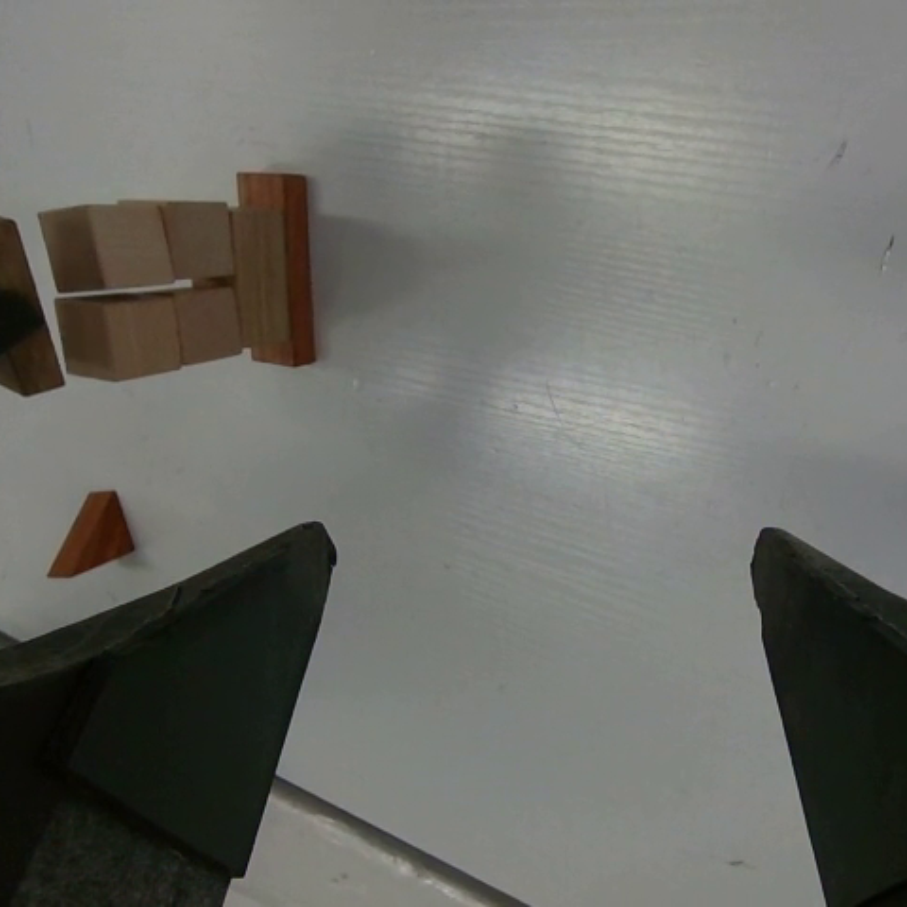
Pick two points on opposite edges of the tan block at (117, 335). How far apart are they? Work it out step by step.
Actual size ≈ 3.1 cm
Endpoints: (115, 295), (121, 377)
Size in the image = √((121 - 115)² + (377 - 295)²) = 82 px
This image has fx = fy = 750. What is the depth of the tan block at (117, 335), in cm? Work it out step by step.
Distance = focal length · actual size / size in the image = 750 · 3.1 / 82 = 28.4 cm
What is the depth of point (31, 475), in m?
0.512
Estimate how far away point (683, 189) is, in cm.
27.3
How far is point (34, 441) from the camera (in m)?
0.498
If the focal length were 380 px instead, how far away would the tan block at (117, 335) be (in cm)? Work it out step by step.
Distance = focal length · actual size / size in the image = 380 · 3.1 / 82 = 14.4 cm
